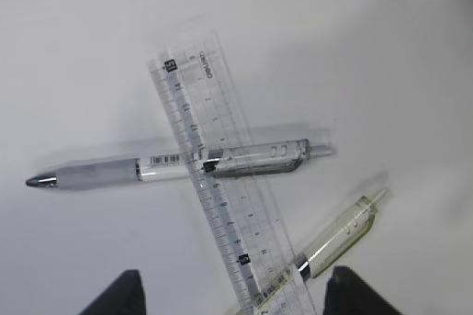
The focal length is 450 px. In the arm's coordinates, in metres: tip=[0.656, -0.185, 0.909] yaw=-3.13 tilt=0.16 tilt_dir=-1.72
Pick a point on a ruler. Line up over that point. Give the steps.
Ruler: pixel (192, 79)
Going straight down, the gripper lands at: (223, 180)
Error right in the image ~ -0.014 m
Error up in the image ~ 0.049 m
Image right, in the arm's axes = (cos(yaw), sin(yaw)) = (cos(-3.13), sin(-3.13)) = (-1.000, -0.012)
Image up, in the arm's axes = (-sin(yaw), cos(yaw)) = (0.012, -1.000)
Move = error right * image right + error up * image up = -0.014 * (-1.000, -0.012) + 0.049 * (0.012, -1.000) = (0.015, -0.049) m
Target = tip + move = (0.656, -0.185) + (0.015, -0.049) = (0.671, -0.234) m
Length of the move = sqrt(0.015**2 + (-0.049)**2) = 0.051 m
Lined up before the move (within 0.02 m)? 0.051 >= 0.02, so no
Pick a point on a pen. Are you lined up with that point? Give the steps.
Pen: pixel (353, 224)
Going straight down, the gripper lands at: (223, 180)
Error right in the image ~ 0.065 m
Error up in the image ~ -0.022 m
Image right, in the arm's axes = (cos(yaw), sin(yaw)) = (cos(-3.13), sin(-3.13)) = (-1.000, -0.012)
Image up, in the arm's axes = (-sin(yaw), cos(yaw)) = (0.012, -1.000)
Move = error right * image right + error up * image up = 0.065 * (-1.000, -0.012) + (-0.022) * (0.012, -1.000) = (-0.065, 0.021) m
Target = tip + move = (0.656, -0.185) + (-0.065, 0.021) = (0.591, -0.164) m
Length of the move = sqrt((-0.065)**2 + 0.021**2) = 0.068 m
Lined up (within 0.02 m)? 0.068 >= 0.02, so no
